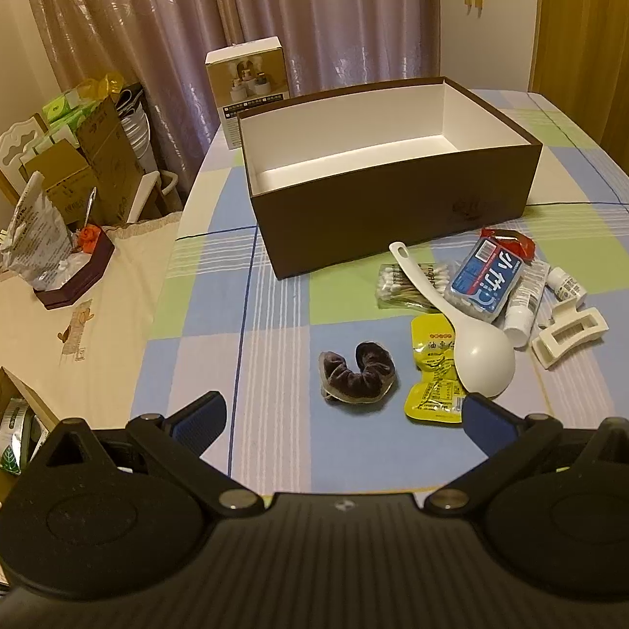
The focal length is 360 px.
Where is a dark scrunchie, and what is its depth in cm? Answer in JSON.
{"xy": [356, 375], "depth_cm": 28.6}
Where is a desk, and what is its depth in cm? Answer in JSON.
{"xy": [278, 300], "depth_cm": 39.1}
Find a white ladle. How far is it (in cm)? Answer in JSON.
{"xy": [472, 339], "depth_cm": 29.7}
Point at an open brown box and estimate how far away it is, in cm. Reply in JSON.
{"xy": [395, 213], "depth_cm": 37.9}
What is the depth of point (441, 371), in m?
0.30
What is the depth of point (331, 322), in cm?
36.8
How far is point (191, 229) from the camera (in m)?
0.49
